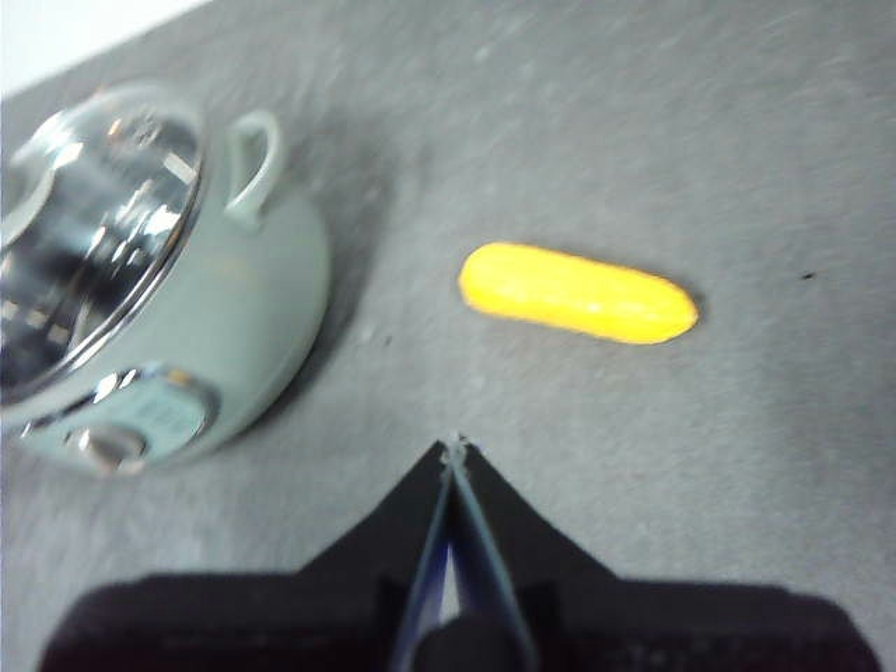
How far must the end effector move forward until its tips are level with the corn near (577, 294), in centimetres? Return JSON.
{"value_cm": 20.6}
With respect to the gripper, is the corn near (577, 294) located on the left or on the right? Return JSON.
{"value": "right"}
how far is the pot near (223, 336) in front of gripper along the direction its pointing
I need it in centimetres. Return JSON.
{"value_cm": 22.3}
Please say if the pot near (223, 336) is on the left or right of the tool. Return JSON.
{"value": "left"}
